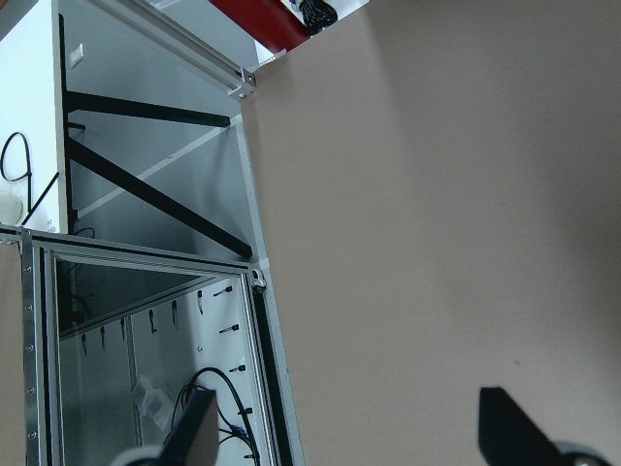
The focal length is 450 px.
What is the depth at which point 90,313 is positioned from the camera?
1.865m

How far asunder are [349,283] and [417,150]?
0.167m

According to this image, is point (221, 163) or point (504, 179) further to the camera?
point (221, 163)

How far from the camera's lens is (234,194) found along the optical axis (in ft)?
5.189

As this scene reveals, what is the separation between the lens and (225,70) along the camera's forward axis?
55.8 cm

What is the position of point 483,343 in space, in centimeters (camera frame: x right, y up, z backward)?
(16.8, -10.5, -44.0)

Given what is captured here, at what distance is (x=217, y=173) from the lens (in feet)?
5.366

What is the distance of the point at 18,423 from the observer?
0.766 metres

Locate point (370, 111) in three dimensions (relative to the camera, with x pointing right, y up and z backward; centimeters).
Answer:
(7.0, 14.6, -53.1)

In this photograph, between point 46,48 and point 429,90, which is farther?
point 46,48

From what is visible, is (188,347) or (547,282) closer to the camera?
(547,282)

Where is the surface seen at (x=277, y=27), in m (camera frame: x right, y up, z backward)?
(-0.045, 0.276, -0.599)

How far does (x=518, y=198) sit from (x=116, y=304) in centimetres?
169.0

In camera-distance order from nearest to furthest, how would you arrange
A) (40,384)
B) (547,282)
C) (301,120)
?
1. (547,282)
2. (301,120)
3. (40,384)

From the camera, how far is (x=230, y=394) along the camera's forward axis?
140.7 centimetres

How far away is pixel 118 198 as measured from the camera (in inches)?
74.26

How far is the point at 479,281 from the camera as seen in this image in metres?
0.449

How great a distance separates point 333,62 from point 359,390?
0.393 metres

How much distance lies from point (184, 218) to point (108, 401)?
0.846m

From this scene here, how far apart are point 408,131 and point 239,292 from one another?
104.1 cm

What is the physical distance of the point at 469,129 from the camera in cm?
47.1

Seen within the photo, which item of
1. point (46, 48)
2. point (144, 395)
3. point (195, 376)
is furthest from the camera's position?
point (144, 395)

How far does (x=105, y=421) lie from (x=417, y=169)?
166.0 centimetres
